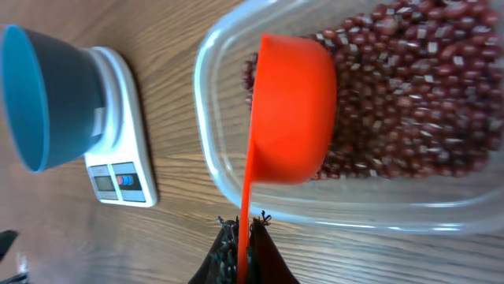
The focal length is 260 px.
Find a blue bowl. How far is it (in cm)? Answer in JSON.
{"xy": [53, 95], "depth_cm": 24.5}
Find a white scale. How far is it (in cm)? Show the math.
Position in the image: (118, 162)
Opposite edges: (95, 47), (126, 205)
Apparent size = √((126 − 95)² + (205 − 47)²) = 161 px
Physical size ≈ 21.1 cm
Distance = focal length × physical size ÷ apparent size = 260 × 21.1 ÷ 161 = 34.1 cm
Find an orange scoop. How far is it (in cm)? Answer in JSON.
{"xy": [294, 85], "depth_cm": 10.2}
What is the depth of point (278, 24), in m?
0.144
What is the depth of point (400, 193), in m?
0.137
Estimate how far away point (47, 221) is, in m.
0.650
